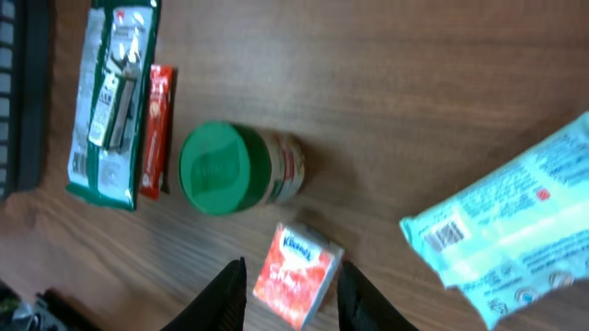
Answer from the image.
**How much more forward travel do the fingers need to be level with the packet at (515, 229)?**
Approx. 6.8 centimetres.

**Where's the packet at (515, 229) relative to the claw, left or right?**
The answer is right.

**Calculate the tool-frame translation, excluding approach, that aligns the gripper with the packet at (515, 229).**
It's 12.8 centimetres right and 3.3 centimetres down.

